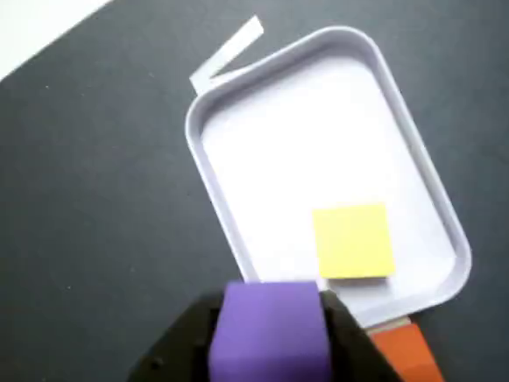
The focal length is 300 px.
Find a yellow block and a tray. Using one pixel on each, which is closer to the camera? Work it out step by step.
Yellow block: pixel (353, 244), depth: about 17.0 cm
Tray: pixel (310, 130), depth: about 21.4 cm
Comparison: 17.0 < 21.4
Closer to the camera: yellow block
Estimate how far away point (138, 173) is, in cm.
23.8
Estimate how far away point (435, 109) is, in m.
0.201
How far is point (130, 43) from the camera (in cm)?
23.7
